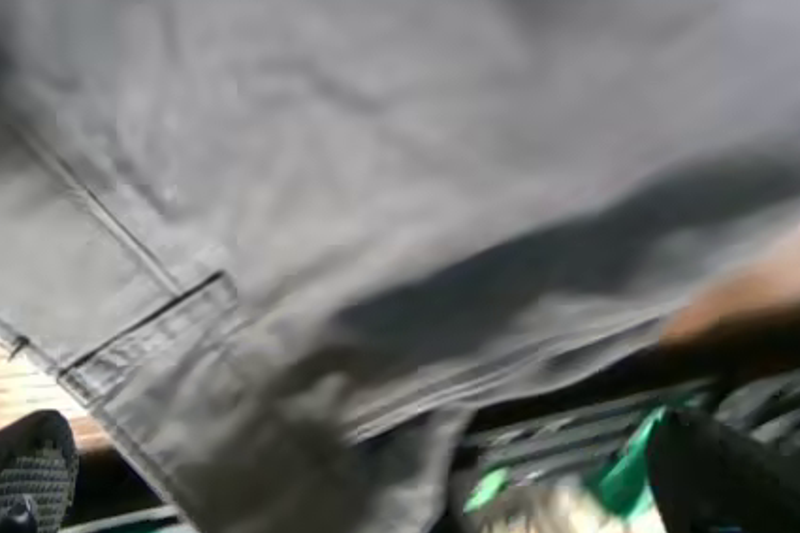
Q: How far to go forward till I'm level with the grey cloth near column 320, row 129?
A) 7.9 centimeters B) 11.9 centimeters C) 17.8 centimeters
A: A) 7.9 centimeters
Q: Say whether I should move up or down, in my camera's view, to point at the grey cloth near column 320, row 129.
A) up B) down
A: A) up
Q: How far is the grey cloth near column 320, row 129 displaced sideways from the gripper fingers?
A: Left 1.0 centimeters
